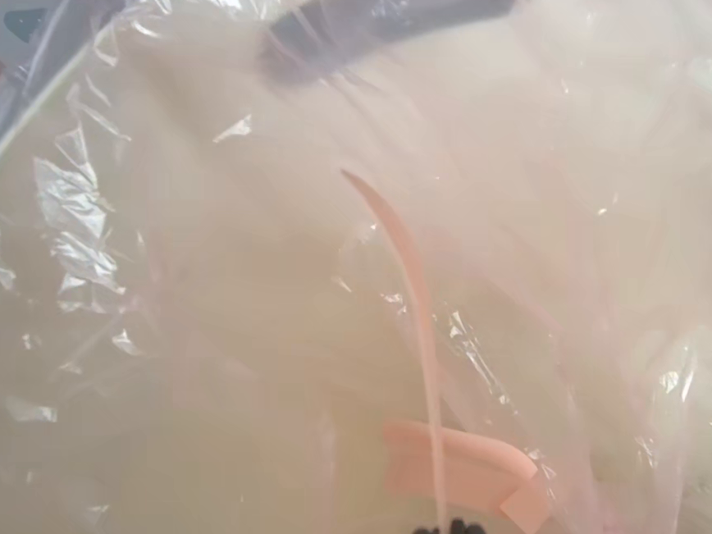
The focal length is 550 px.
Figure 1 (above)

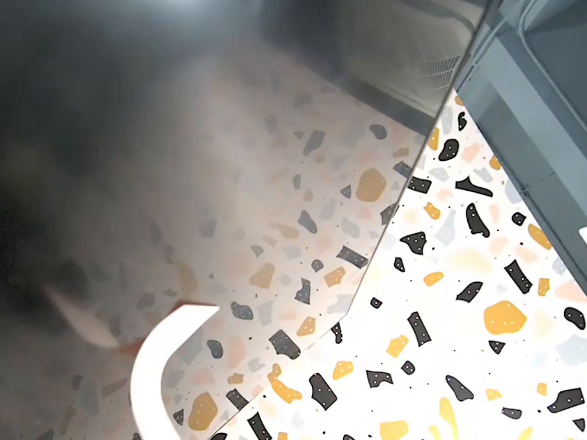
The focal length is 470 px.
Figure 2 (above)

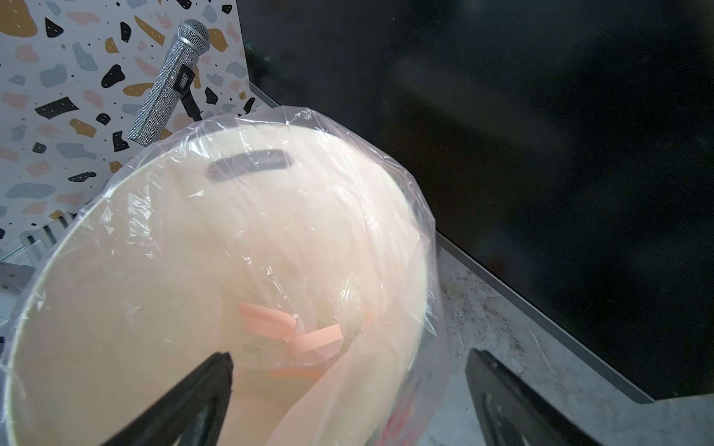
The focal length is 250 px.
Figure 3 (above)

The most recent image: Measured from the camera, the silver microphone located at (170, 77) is 17 inches away.
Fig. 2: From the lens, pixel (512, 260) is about 33 inches away.
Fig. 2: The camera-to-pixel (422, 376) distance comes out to 31 inches.
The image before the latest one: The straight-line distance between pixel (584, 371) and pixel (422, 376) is 10 inches.
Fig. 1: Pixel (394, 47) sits 6 inches from the camera.
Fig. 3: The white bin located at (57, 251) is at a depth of 7 inches.
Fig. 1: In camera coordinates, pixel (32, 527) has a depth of 7 inches.
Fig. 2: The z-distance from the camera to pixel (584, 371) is 32 inches.
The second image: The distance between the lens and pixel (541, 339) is 32 inches.
